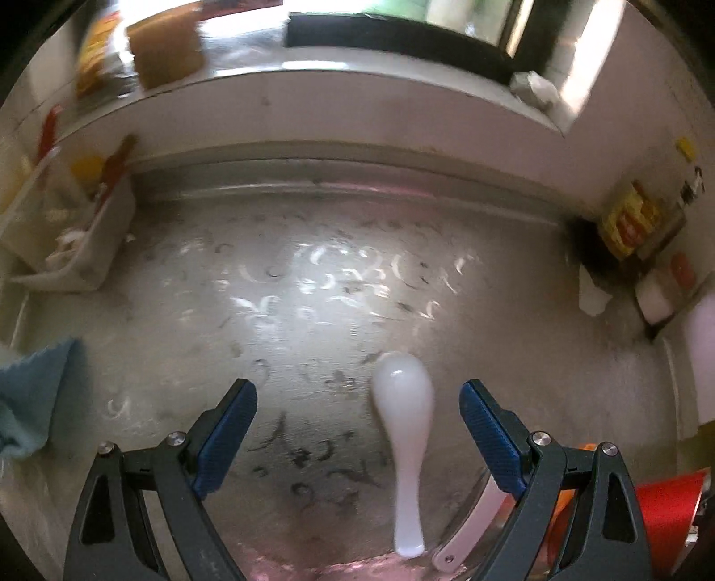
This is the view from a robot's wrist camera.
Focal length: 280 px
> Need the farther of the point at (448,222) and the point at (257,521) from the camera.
The point at (448,222).
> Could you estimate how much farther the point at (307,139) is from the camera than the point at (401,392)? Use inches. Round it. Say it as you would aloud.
Two inches.
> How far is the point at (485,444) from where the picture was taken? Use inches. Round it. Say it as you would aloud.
Three inches.
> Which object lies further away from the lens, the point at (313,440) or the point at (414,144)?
The point at (414,144).
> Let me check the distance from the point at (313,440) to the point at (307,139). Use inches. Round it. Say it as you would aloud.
Ten inches.
